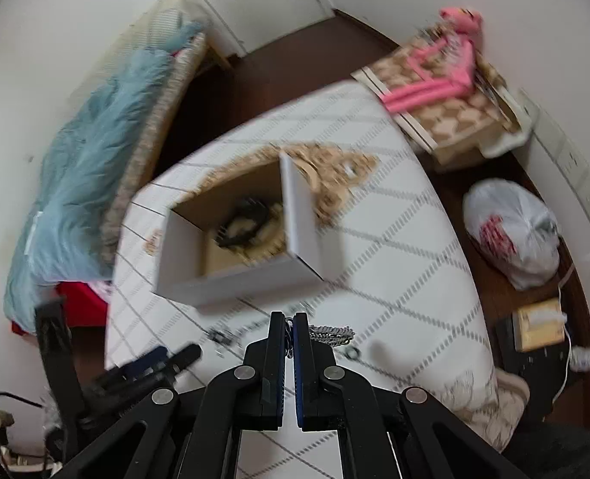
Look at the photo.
1. Next: pixel (x=235, y=363) or pixel (x=161, y=204), which is closer to the camera?
Pixel (x=235, y=363).
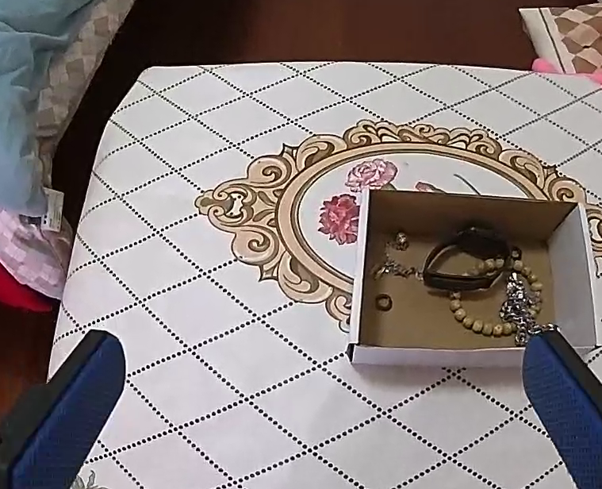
2. Next: pixel (x=182, y=175) or pixel (x=535, y=205), which is closer to the camera?
Pixel (x=535, y=205).
